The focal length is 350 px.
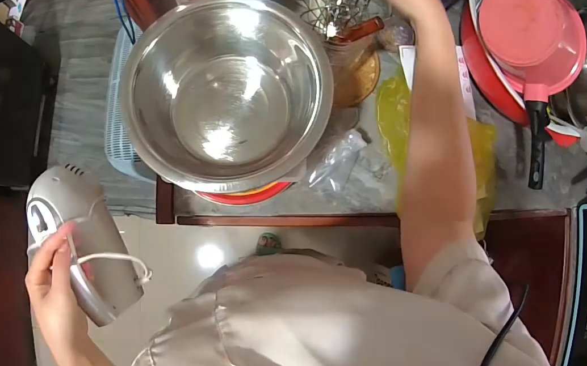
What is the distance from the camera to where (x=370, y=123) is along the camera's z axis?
640 millimetres

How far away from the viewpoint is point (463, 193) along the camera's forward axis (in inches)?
13.32

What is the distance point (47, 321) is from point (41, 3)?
1.929m

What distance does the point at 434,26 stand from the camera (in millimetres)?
326

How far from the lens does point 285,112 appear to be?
1.500 feet

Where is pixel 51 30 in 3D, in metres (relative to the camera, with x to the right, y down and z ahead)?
(-1.218, -0.793, 1.347)

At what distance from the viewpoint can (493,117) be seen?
673mm

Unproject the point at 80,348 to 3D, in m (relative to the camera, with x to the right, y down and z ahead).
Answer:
(-0.219, 0.178, 0.287)

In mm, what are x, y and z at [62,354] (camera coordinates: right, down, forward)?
(-232, 181, 270)

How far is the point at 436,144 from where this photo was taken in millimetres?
342

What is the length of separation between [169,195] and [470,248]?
48.6cm

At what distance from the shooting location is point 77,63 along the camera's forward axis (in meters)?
1.370

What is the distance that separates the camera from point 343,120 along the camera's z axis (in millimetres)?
608

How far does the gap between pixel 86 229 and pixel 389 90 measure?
1.800 feet

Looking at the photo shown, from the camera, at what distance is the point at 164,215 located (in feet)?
1.935
